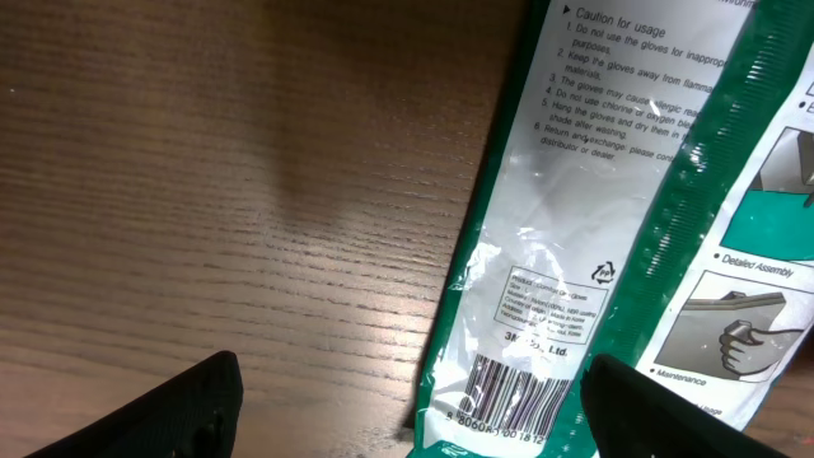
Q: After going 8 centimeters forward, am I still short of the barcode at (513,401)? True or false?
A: False.
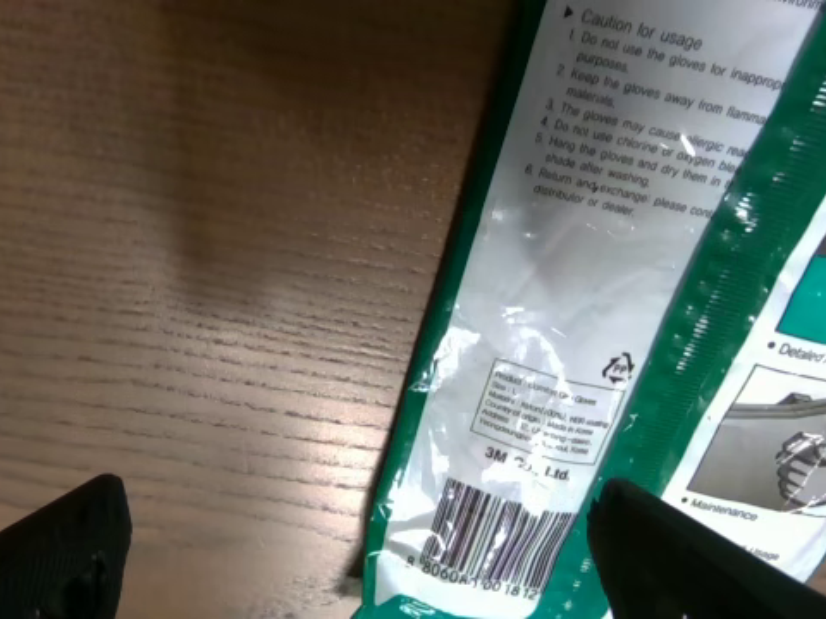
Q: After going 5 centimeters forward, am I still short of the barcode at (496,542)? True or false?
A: False.
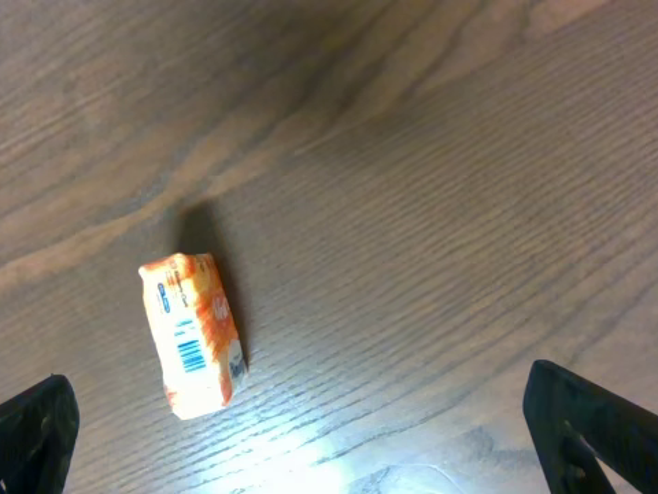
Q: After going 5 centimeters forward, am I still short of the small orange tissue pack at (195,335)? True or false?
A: True.
